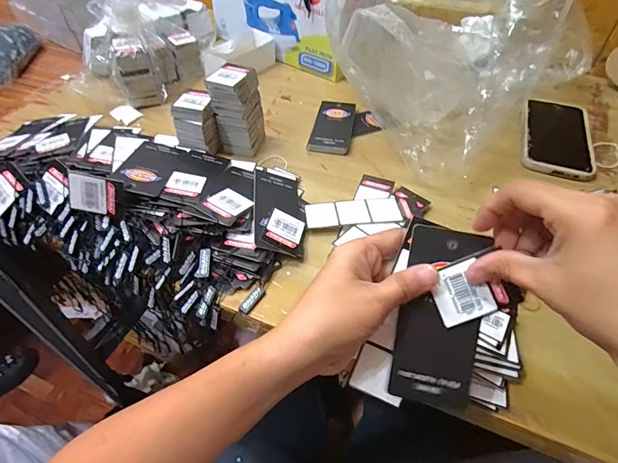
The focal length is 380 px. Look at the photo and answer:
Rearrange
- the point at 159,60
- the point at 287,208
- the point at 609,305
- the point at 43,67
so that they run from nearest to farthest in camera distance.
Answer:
1. the point at 609,305
2. the point at 287,208
3. the point at 159,60
4. the point at 43,67

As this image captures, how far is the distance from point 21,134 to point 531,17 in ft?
1.836

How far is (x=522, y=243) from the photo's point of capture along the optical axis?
237 millimetres

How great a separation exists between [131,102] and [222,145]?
168mm

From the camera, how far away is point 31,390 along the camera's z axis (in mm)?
1162

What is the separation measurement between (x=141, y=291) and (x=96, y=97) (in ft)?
1.156

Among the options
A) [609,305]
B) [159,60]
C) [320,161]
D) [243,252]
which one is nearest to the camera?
[609,305]

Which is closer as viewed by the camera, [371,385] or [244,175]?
[371,385]

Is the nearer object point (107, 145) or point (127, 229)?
point (127, 229)

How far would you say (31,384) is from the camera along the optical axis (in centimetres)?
115.6

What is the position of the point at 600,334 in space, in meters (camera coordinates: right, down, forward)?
(0.132, 0.047, 0.179)

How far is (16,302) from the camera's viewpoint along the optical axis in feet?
2.202

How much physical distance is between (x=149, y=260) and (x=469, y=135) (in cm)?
34.1

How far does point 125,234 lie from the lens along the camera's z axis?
353 mm

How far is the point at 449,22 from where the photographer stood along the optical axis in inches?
25.98

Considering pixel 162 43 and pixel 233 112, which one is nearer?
pixel 233 112

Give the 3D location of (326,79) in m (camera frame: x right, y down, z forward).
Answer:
(0.027, -0.240, 0.609)

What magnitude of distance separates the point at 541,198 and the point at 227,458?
41.1 cm

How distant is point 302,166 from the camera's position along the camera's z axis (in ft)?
1.533

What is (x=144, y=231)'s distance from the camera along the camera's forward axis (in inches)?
13.89

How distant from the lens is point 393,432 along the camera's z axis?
17.71 inches

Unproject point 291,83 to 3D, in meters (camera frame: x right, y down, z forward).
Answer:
(-0.028, -0.234, 0.606)

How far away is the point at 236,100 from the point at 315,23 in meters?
0.241
